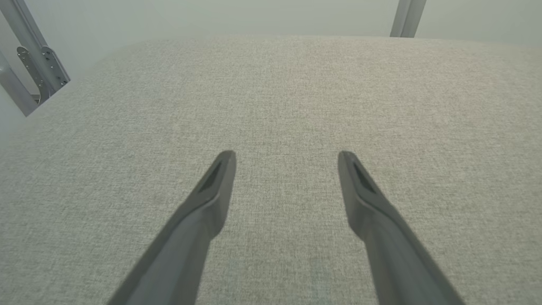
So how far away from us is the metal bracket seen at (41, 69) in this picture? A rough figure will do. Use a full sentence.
From the viewpoint of this photo, the metal bracket seen at (41, 69) is 75 cm away.
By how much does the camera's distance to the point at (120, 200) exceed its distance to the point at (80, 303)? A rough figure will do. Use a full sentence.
In this image, the point at (120, 200) is behind the point at (80, 303) by roughly 4 cm.
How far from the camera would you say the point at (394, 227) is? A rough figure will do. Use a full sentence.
From the viewpoint of this photo, the point at (394, 227) is 7 cm away.
